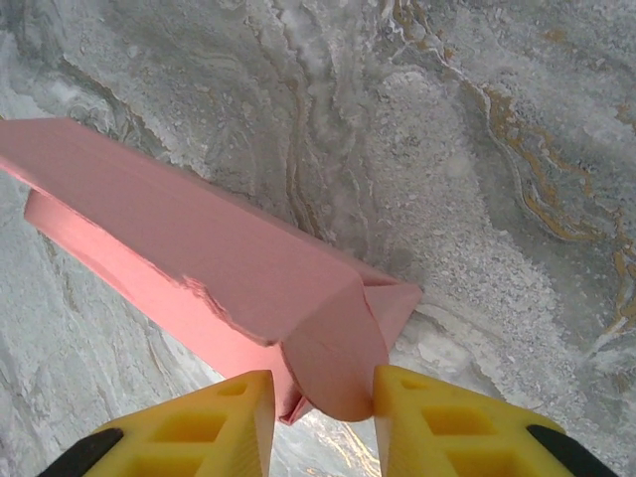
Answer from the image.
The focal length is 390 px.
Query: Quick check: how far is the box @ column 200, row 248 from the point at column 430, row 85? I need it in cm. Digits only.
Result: 16
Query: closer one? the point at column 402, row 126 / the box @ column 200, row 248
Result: box @ column 200, row 248
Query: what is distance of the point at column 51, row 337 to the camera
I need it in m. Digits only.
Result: 0.31
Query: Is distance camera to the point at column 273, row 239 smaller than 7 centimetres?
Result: no
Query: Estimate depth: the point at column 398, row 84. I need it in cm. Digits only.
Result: 21
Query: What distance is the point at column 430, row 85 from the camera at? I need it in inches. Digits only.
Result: 8
